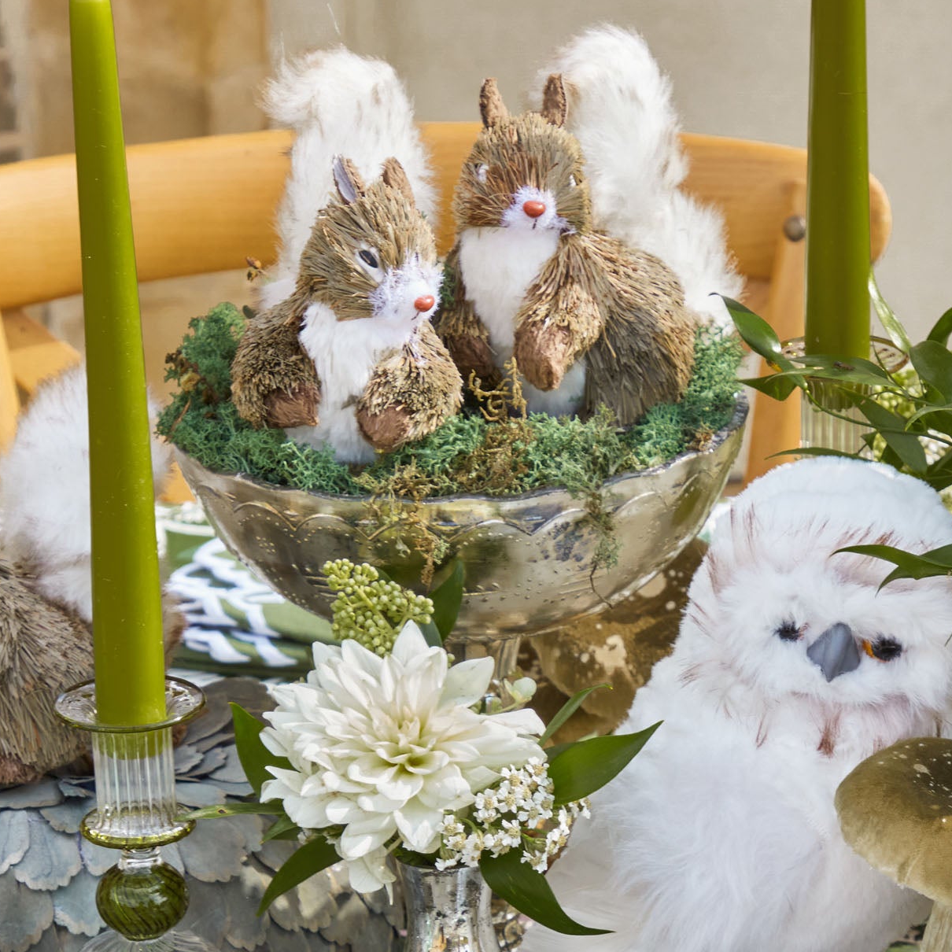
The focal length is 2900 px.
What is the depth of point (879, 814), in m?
1.177
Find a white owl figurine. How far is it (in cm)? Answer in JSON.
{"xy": [762, 798], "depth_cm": 128.2}
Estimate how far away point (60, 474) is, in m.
1.297
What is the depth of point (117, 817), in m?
1.216
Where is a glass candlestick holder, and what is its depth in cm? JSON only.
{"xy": [144, 939], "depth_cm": 123.8}
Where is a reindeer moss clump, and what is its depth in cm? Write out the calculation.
Pixel: (444, 448)
Edges: (156, 425), (718, 429)
Apparent size = √((718 - 156)² + (429 - 425)²) = 562 px
True size ≈ 24.0 cm
Distance from the camera = focal length · true size / apparent size = 2900 · 24.0 / 562 = 123.8 cm
